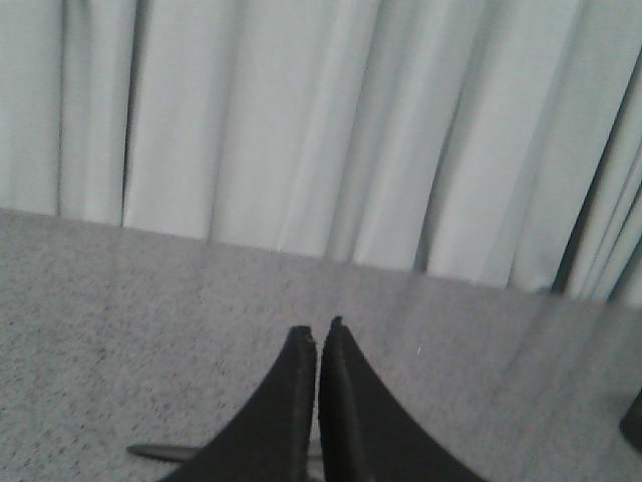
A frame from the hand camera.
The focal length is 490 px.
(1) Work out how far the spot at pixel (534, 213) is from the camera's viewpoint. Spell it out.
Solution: Seventy-four centimetres
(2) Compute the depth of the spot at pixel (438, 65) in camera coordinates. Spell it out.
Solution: Sixty-one centimetres
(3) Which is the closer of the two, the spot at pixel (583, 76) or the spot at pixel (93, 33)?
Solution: The spot at pixel (93, 33)
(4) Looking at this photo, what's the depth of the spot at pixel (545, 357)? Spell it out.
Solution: Fifty-eight centimetres
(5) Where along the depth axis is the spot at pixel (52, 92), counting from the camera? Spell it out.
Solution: Fifty-five centimetres
